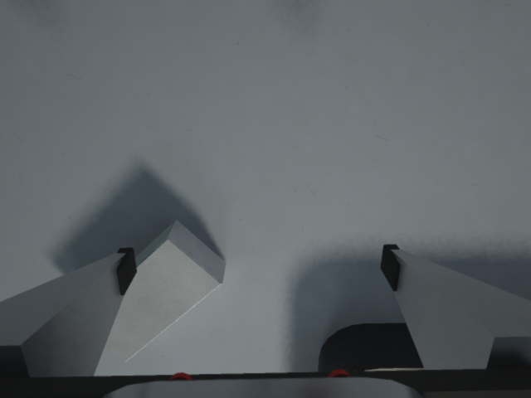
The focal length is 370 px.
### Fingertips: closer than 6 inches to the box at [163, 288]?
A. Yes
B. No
A. Yes

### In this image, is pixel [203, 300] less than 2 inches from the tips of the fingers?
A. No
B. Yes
A. No

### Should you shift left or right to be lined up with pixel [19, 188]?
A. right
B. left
B. left

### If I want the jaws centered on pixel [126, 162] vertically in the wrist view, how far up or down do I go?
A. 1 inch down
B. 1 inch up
B. 1 inch up

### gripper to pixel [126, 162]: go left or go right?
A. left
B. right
A. left

